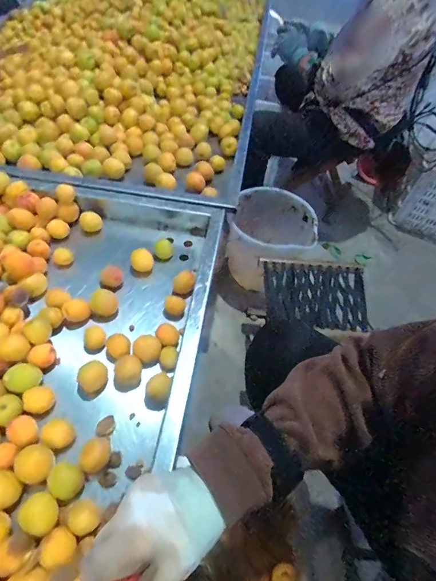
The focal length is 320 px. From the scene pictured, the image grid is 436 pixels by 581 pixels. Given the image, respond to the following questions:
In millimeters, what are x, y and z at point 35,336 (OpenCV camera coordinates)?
(-273, 69, 483)

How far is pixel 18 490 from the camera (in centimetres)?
38.5

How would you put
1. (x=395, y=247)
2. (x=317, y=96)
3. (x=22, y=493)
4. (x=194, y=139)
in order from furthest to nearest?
(x=395, y=247), (x=317, y=96), (x=194, y=139), (x=22, y=493)

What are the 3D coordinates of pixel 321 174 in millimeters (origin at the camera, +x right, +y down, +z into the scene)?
(406, -458, 1268)

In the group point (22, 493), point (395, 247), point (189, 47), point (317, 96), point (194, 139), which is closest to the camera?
point (22, 493)

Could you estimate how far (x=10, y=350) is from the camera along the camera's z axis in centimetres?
45.9

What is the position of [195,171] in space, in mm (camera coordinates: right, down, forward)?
(-53, -277, 750)

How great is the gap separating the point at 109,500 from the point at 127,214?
503 mm

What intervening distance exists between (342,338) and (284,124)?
2.928 ft

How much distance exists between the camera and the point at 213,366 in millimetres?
917

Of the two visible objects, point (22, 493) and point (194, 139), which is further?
point (194, 139)

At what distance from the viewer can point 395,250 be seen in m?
1.221

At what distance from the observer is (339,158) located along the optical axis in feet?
3.759

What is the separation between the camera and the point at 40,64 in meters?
0.882

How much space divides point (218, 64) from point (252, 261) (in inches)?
30.32

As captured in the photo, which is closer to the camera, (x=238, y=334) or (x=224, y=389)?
(x=224, y=389)

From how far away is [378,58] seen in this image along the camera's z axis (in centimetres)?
87.0

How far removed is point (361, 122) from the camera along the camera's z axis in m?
0.970

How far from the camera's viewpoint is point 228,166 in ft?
2.617

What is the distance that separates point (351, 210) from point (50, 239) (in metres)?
1.112

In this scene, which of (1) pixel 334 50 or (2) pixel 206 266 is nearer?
(2) pixel 206 266

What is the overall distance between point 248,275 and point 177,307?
1.729 feet

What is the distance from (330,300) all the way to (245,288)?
362 mm
